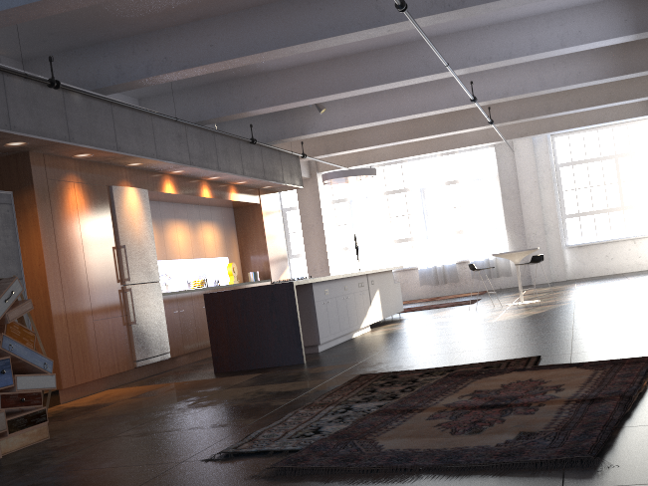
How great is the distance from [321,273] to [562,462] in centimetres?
1763

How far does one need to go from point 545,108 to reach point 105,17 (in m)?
10.3

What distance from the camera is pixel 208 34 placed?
388 inches

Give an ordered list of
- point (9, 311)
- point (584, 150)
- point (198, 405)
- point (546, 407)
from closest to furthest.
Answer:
point (546, 407) < point (9, 311) < point (198, 405) < point (584, 150)

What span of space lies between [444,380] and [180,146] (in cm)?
629

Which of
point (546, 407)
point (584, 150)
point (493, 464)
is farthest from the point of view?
point (584, 150)

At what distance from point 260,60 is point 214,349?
11.1ft

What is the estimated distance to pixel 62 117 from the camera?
30.3 feet

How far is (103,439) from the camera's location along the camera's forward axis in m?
6.44

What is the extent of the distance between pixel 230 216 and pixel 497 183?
948 cm

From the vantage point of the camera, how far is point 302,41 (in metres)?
9.55

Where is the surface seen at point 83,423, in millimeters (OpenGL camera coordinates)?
(-2071, -1554, -7500)

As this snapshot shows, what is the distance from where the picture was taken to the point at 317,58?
1233 centimetres

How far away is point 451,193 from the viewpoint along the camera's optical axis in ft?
77.1

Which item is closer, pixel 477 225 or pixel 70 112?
pixel 70 112

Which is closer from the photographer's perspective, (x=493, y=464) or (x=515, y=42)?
(x=493, y=464)

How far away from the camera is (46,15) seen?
24.6 ft

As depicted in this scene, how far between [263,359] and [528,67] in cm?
724

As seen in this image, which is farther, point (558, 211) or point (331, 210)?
point (331, 210)

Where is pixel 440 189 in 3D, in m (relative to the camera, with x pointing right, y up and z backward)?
(3.08, 1.40, -23.48)

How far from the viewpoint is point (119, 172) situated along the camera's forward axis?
36.9ft

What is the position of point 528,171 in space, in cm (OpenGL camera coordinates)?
(522, 181, -2273)

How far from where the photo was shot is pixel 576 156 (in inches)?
897
